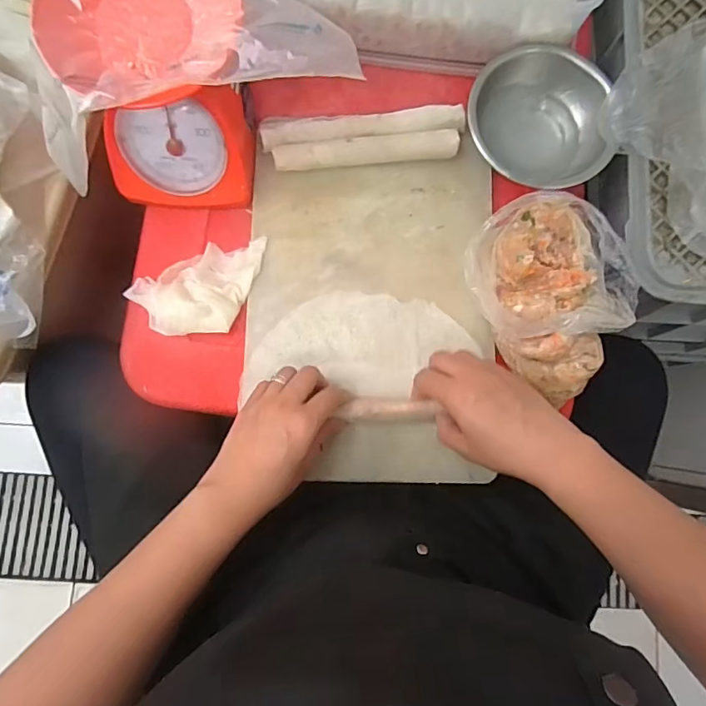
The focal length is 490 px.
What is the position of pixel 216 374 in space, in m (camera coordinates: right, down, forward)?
(-0.143, 0.022, 0.507)

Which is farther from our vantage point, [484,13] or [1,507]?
[1,507]

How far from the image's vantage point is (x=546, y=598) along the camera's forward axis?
462 mm

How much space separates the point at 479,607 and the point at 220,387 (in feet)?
1.107

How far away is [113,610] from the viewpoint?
0.340 metres

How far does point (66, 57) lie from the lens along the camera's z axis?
0.395 m

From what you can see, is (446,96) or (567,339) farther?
(446,96)

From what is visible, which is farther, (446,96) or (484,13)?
(446,96)

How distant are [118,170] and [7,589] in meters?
0.981

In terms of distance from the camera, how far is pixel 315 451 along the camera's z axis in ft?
1.484

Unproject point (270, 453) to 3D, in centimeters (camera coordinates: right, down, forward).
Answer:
(-6.7, 8.2, 40.0)

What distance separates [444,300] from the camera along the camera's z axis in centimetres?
51.5

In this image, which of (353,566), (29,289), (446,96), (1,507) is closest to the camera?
(353,566)

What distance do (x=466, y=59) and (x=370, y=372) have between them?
0.374m

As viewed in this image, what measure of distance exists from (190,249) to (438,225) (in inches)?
10.66

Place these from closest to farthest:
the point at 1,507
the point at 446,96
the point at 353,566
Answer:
the point at 353,566 → the point at 446,96 → the point at 1,507

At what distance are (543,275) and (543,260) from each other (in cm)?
1.5

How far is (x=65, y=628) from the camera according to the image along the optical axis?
1.090 ft

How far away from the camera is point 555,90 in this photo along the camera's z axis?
54.3 centimetres

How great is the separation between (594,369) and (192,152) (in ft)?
1.474

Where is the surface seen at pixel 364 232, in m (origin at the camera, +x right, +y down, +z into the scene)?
(0.012, -0.131, 0.530)

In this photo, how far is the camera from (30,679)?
31.1 centimetres

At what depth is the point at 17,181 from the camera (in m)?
0.492
